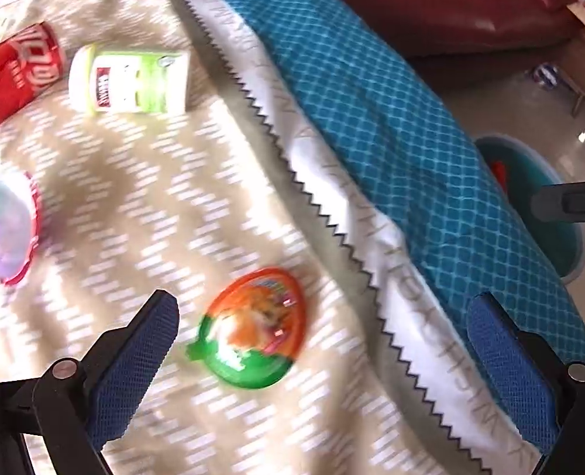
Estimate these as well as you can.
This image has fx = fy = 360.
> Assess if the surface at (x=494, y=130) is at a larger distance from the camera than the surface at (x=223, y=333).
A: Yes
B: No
A
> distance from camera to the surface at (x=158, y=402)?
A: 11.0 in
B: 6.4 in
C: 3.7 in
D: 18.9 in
B
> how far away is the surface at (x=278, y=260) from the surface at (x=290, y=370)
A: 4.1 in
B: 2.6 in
B
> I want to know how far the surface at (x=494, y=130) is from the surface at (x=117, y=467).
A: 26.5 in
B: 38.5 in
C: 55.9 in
C
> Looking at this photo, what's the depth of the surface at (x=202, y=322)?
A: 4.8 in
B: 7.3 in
B
